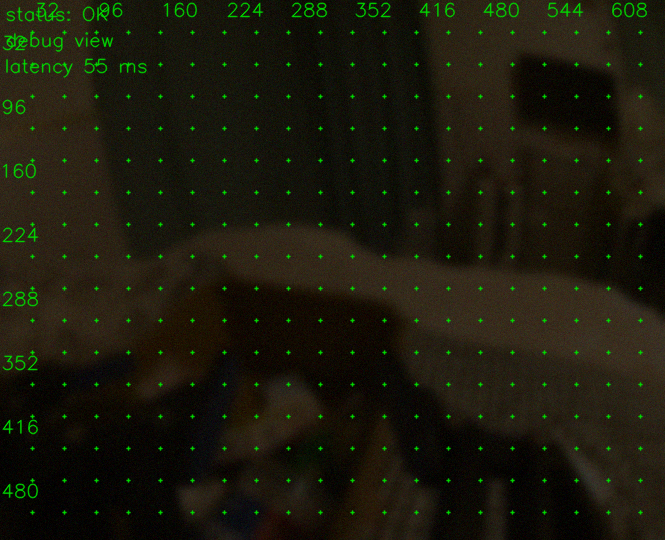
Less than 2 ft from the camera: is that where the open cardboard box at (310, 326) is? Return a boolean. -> true
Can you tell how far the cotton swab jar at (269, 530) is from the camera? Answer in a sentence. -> The depth is 0.4 ft.
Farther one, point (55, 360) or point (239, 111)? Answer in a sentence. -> Point (239, 111) is deeper.
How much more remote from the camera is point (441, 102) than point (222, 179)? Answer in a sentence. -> It's 1.2 ft farther away.
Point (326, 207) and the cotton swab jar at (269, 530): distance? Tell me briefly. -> 7.6 ft or so.
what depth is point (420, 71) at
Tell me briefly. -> Approximately 5.6 ft.
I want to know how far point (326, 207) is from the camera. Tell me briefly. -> Somewhere near 7.7 ft.
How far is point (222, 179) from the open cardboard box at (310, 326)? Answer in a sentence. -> I'd say 4.2 ft.
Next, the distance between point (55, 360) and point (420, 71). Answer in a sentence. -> My estimate is 7.3 ft.
